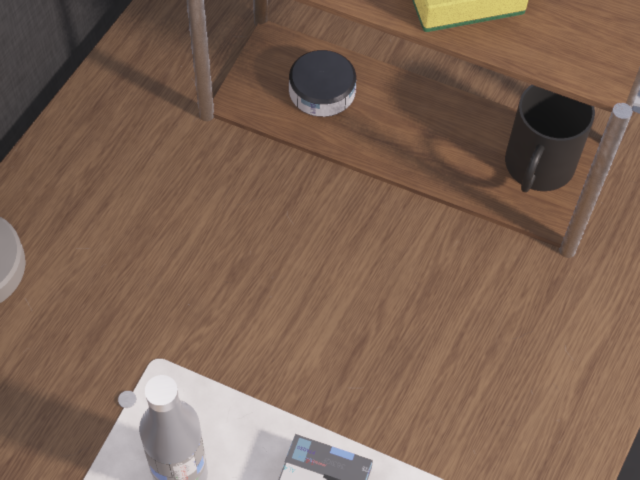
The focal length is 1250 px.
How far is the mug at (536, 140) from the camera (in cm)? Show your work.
Real size ≈ 8.6 cm
Edges: (511, 132), (580, 156)
Size in the image = √((580 - 511)² + (156 - 132)²) = 73 px
Distance = focal length × real size / size in the image = 1250 × 8.6 / 73 = 147.3 cm
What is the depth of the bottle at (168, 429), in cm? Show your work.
Real size ≈ 5.7 cm
Edges: (140, 434), (199, 424)
Size in the image = √((199 - 140)² + (434 - 424)²) = 60 px
Distance = focal length × real size / size in the image = 1250 × 5.7 / 60 = 118.8 cm
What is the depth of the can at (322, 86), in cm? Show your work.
Real size ≈ 8.7 cm
Edges: (322, 50), (322, 116)
Size in the image = 116 - 50 = 66 px
Distance = focal length × real size / size in the image = 1250 × 8.7 / 66 = 164.8 cm
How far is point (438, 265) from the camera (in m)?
1.50
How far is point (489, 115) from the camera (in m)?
1.59
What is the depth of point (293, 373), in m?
1.42
